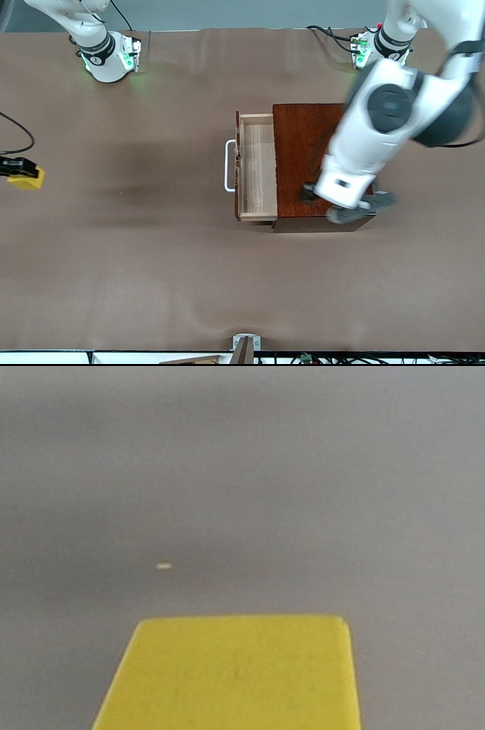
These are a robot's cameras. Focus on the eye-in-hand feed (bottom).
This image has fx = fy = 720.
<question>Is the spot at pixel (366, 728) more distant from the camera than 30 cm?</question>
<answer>yes</answer>
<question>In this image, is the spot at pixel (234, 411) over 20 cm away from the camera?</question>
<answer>yes</answer>
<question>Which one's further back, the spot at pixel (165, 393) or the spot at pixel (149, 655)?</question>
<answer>the spot at pixel (165, 393)</answer>
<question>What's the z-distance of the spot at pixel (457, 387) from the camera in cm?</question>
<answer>42.7 cm</answer>
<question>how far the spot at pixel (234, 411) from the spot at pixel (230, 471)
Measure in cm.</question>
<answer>3.8 cm</answer>
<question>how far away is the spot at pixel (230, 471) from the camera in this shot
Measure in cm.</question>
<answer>46.1 cm</answer>
